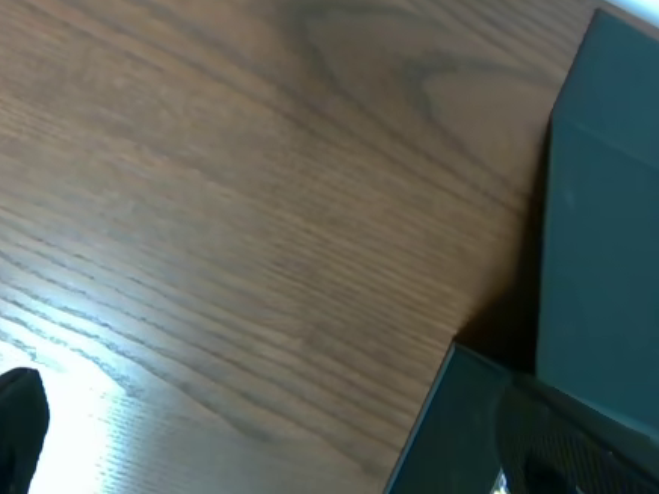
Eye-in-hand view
If I'm looking through this camera, how far away is the container located at 640,237? Use a full sentence. The distance from the camera to the container located at 640,237 comes out to 12.1 inches.
Find the left/right offset of the container located at 640,237 relative to the tips of the gripper. Use a full sentence. To be in line with the container located at 640,237, the fingertips should slide 9.3 inches to the right.
